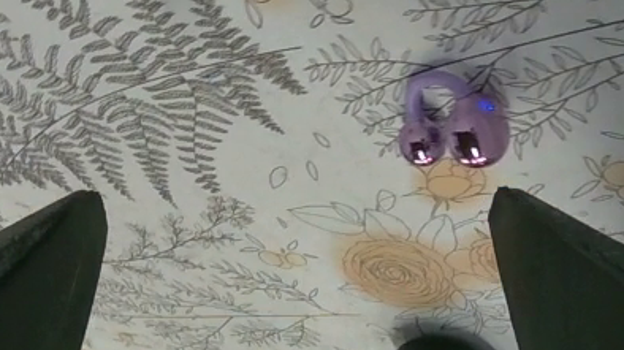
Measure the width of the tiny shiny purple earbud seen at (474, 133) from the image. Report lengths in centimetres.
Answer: 2.5cm
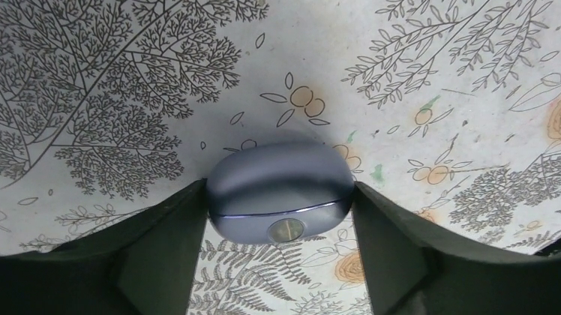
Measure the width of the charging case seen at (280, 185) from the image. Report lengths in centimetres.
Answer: 4.0cm
